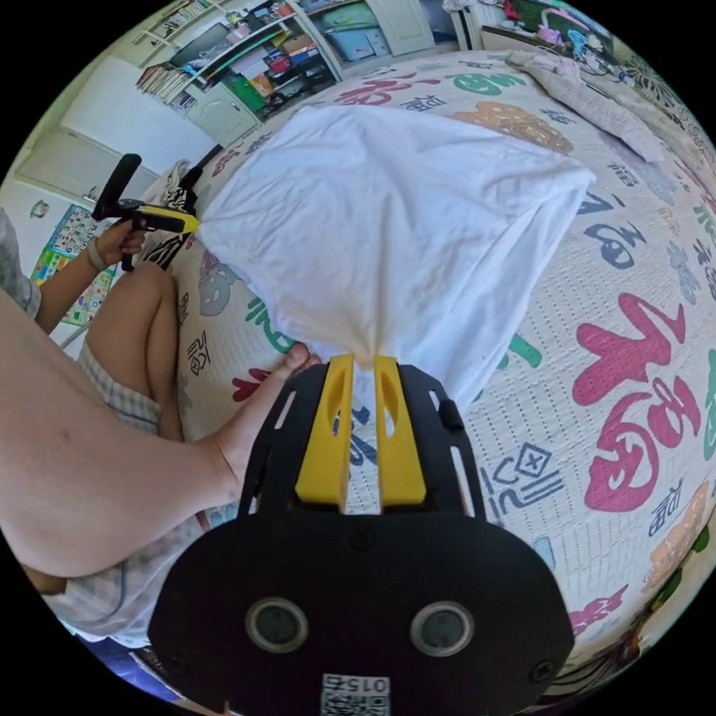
Operator: Looking at this photo, is pixel x=457, y=209 or pixel x=529, y=321 farther from where the picture was taken? Answer in JSON.
Robot: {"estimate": "pixel x=457, y=209"}
Operator: Give an estimate of the distance between pixel x=163, y=297 and pixel x=529, y=321. Report lengths in inches. Round it. Answer in JSON.
Robot: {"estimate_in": 21}
Operator: distance from camera to pixel x=431, y=256, in inches? Round it. Answer in JSON.
Robot: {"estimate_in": 7}
Operator: Between pixel x=163, y=297 and pixel x=274, y=179, what's closest to the camera? Answer in JSON.
Robot: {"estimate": "pixel x=274, y=179"}
Operator: Depth-wise, which is further back, pixel x=488, y=365 or pixel x=215, y=241? Answer in JSON.
Robot: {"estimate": "pixel x=215, y=241"}
